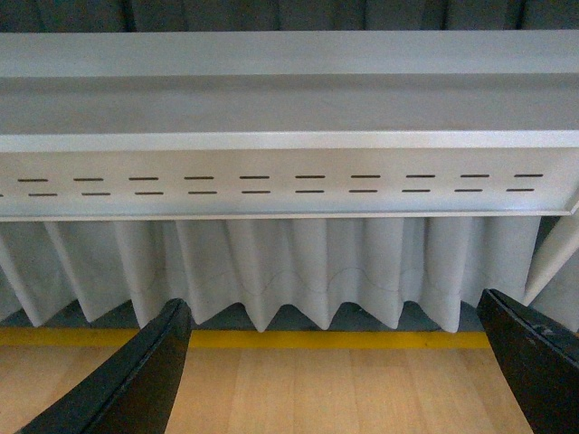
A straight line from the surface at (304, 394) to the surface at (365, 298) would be 22.0 cm long.
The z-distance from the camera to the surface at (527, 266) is 68.7 cm.
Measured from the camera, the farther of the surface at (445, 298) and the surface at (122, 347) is the surface at (445, 298).
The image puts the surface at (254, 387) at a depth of 69.7 cm.
